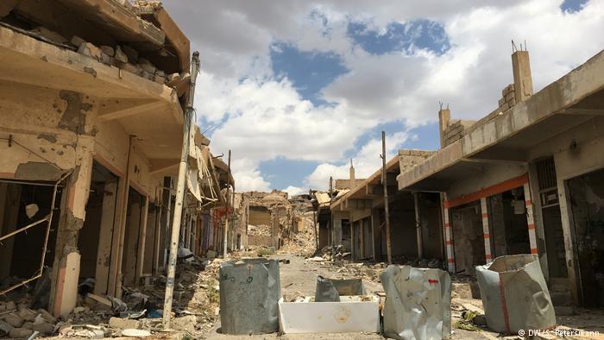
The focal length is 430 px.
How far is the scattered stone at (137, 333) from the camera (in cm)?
584.8
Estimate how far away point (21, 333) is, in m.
5.602
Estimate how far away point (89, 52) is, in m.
6.270
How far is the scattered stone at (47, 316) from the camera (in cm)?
619.1
